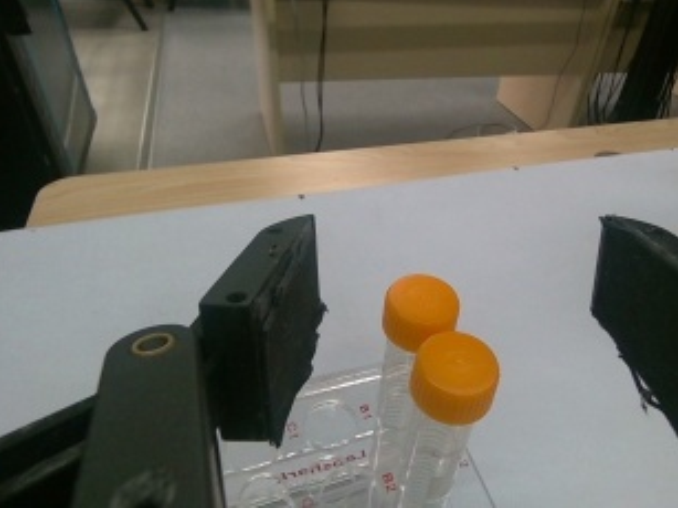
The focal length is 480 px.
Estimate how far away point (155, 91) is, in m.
2.160
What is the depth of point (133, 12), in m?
2.858
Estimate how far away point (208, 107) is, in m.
2.087
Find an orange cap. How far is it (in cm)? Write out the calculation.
Position in the image: (456, 369)
Edges: (442, 420), (467, 335)
Size in the image = sqrt((467 - 442)^2 + (420 - 335)^2) = 89 px
Physical size ≈ 2.1 cm
Depth = focal length * physical size / size in the image = 480 * 2.1 / 89 = 11.3 cm
